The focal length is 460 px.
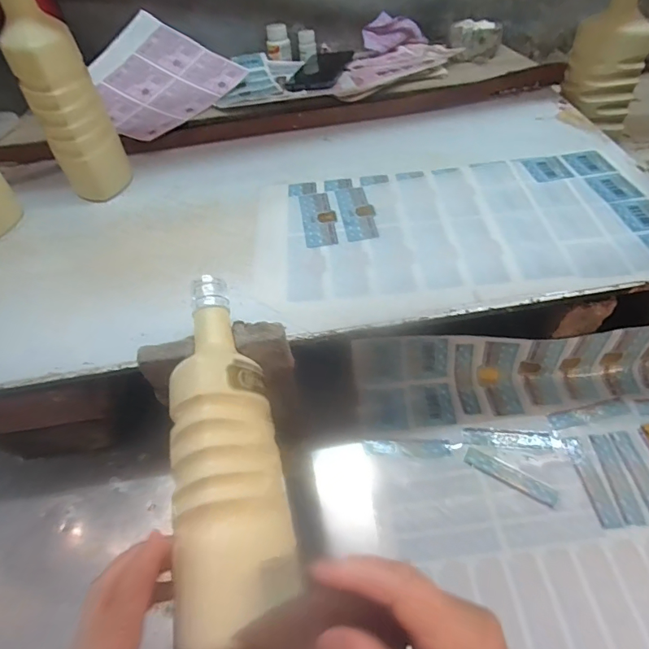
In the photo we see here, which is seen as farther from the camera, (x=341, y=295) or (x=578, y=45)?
(x=578, y=45)

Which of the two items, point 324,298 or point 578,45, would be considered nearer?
point 324,298

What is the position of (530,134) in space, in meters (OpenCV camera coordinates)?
(0.260, -0.240, 0.579)

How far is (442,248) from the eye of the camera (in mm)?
454

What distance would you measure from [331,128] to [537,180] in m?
0.282

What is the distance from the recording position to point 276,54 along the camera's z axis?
2.578 ft

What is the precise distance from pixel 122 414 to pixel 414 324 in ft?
0.973

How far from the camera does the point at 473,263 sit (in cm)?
43.7

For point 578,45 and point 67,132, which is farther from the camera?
point 578,45

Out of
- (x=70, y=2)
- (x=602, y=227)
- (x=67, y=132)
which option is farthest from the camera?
(x=70, y=2)

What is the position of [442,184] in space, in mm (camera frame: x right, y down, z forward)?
(136, -161, 528)

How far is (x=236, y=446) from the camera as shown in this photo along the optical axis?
30.4 cm

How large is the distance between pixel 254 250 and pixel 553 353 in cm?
32.6

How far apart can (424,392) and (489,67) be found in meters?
0.568

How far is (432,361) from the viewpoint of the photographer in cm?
48.7

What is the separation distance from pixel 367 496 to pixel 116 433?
0.846 ft

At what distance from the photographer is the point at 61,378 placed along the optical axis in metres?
0.401

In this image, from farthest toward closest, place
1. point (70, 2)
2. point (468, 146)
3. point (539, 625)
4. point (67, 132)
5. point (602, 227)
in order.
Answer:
1. point (70, 2)
2. point (468, 146)
3. point (67, 132)
4. point (602, 227)
5. point (539, 625)

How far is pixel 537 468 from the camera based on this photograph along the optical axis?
17.26 inches

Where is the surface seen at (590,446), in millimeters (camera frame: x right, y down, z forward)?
(260, 119, 448)

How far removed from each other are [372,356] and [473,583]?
0.218 meters

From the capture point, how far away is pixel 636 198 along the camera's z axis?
482 millimetres

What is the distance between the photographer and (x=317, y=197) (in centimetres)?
53.9
